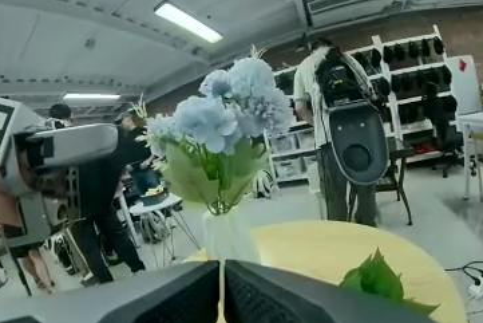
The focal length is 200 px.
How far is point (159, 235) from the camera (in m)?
2.366
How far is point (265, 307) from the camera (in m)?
0.081
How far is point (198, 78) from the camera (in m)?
4.126
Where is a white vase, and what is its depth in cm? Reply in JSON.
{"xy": [226, 235], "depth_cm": 22.9}
